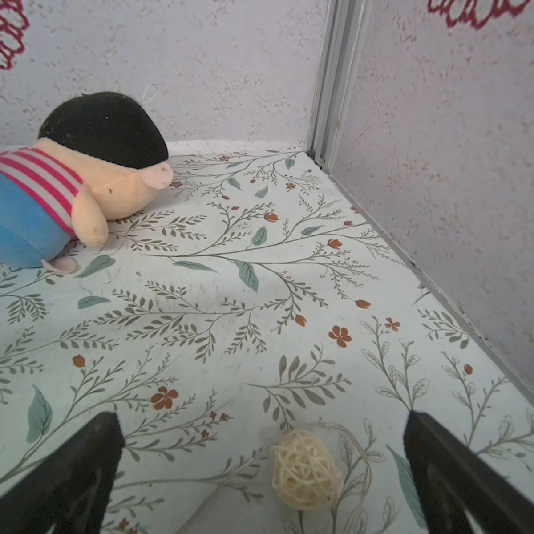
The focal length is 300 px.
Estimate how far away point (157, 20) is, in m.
0.36
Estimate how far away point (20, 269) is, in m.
0.25
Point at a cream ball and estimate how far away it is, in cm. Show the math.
Position in the image: (305, 469)
Edges: (274, 489), (331, 455)
Size in the image = √((331 − 274)² + (489 − 455)²) = 66 px
Physical size ≈ 3.0 cm
Depth = focal length × physical size / size in the image = 300 × 3.0 / 66 = 13.6 cm
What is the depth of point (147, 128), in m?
0.27
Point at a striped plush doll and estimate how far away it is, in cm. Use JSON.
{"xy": [57, 184], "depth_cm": 22.9}
